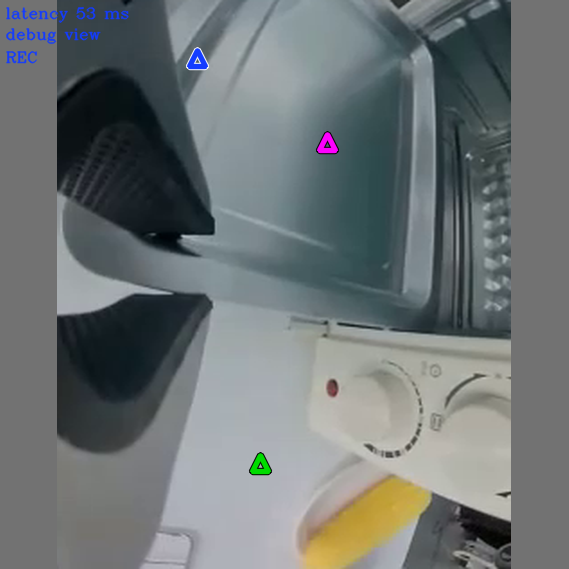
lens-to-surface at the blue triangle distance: 136 mm
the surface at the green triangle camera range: 205 mm
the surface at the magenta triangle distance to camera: 163 mm
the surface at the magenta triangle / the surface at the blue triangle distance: 100 mm
